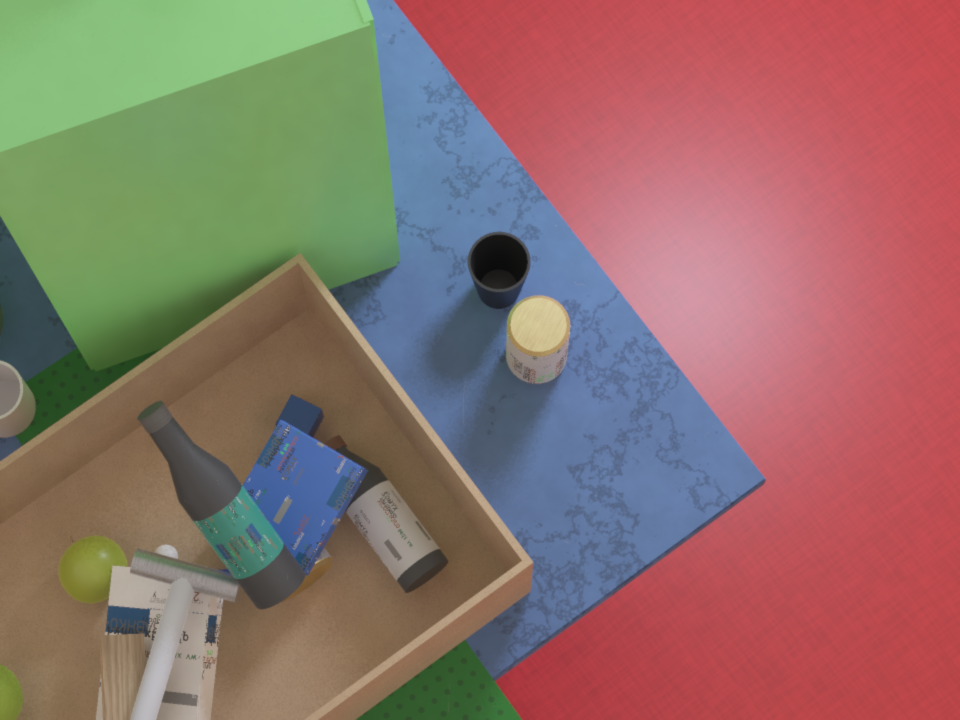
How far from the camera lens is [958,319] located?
3409mm

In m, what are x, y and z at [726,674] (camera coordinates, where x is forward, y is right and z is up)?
(3.288, 0.316, -0.403)

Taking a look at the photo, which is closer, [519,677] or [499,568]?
[499,568]

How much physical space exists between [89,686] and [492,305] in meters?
0.589

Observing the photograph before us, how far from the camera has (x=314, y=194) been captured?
8.159ft

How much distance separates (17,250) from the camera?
2807mm

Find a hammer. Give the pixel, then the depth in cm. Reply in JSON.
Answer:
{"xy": [172, 617], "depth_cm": 256.2}

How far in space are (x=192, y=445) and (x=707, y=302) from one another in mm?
1091

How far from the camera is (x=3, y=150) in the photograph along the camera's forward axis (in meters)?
2.112

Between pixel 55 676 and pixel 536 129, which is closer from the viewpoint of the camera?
pixel 55 676

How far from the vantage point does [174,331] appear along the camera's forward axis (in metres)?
2.737

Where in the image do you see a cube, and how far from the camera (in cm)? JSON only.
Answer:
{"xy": [302, 415], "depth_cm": 271.8}

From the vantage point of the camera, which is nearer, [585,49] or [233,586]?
[233,586]

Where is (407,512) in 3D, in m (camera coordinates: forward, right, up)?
(2.681, -0.076, -0.160)

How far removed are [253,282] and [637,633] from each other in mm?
879

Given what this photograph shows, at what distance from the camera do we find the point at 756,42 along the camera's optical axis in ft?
11.520

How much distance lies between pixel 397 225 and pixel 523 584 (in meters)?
0.441

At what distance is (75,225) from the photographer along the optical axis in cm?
233.3

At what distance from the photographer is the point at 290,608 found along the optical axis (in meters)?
2.701
